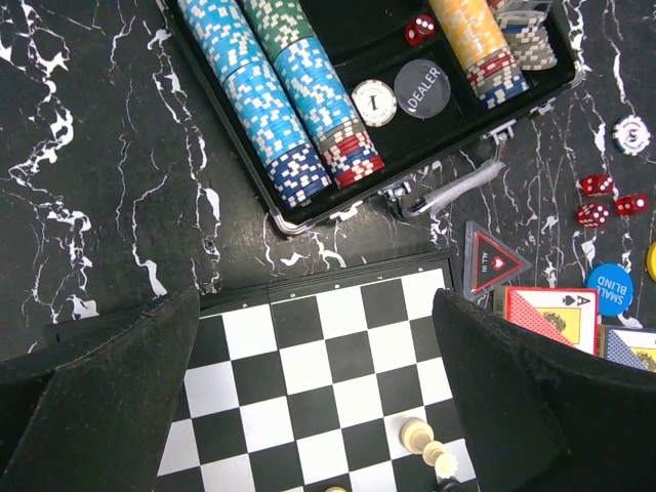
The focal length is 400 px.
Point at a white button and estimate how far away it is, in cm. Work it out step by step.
Location: (373, 101)
Edge pixels: (365, 81), (386, 123)
Size in the image = √((386 - 365)² + (123 - 81)²) = 47 px
Actual size ≈ 3.9 cm
Distance from the camera = focal length · actual size / size in the image = 400 · 3.9 / 47 = 33.2 cm
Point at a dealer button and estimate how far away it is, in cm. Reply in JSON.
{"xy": [422, 88], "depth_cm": 34.3}
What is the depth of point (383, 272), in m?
0.323
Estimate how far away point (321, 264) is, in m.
0.336
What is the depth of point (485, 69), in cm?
32.1
